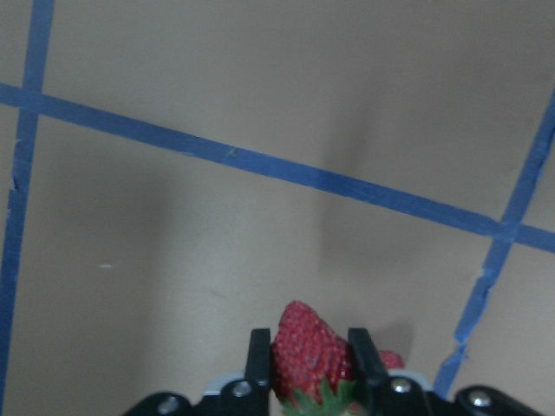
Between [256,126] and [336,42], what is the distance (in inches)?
2.05

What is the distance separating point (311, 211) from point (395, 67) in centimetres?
7.6

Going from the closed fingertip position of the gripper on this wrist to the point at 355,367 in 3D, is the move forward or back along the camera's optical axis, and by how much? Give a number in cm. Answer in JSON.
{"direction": "back", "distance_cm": 2.2}

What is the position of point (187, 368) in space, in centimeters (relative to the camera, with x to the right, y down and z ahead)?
(-5.0, 8.7, 22.0)

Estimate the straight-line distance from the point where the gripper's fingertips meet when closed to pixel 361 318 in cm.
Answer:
5.7

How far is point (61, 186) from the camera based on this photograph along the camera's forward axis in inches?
7.90

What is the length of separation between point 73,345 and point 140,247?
7.1cm

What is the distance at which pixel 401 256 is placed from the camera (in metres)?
0.20

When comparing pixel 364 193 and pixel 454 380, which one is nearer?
pixel 364 193

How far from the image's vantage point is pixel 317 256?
0.20 m

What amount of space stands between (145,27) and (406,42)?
0.386 feet

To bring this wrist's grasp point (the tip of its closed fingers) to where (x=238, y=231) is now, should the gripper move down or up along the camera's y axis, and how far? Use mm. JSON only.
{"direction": "up", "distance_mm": 47}

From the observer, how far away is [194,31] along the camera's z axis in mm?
182

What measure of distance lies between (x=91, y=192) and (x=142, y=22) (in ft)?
0.28

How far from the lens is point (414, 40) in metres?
0.18

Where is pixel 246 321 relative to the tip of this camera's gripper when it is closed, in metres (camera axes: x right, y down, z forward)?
(-0.029, 0.002, 0.052)

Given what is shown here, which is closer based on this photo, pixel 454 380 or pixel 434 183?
pixel 434 183

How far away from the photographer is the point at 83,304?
21.5 centimetres

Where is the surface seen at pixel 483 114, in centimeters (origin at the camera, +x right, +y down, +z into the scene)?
(9.4, -4.3, 18.4)

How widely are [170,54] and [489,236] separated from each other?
175 millimetres

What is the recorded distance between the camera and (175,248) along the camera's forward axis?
0.20m

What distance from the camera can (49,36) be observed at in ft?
0.61

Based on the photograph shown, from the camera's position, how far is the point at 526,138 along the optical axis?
18.5 cm

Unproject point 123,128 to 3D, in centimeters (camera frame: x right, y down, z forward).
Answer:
(-7.4, -3.9, 19.3)
